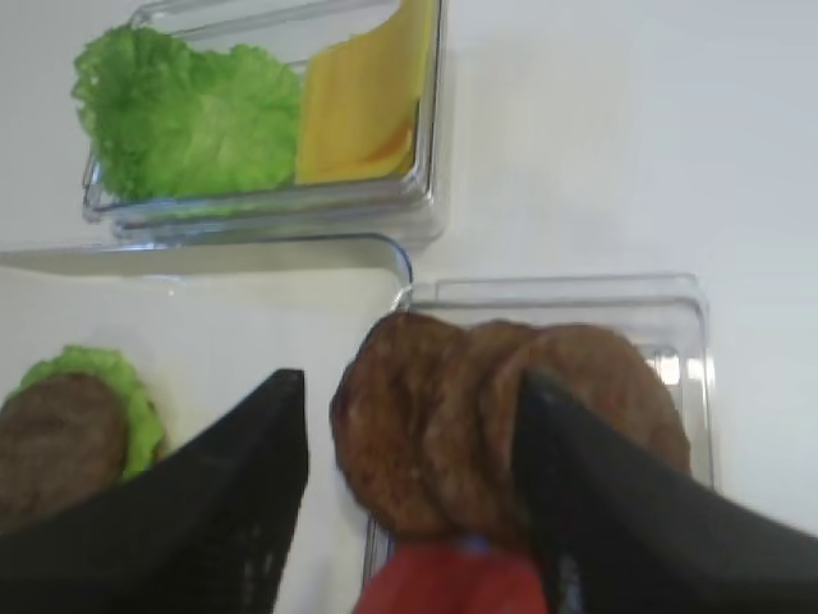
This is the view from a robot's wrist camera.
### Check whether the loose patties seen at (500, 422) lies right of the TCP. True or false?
true

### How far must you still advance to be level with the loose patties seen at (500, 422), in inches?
4.2 inches

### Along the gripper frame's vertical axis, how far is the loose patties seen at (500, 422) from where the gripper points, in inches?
2.9 inches down

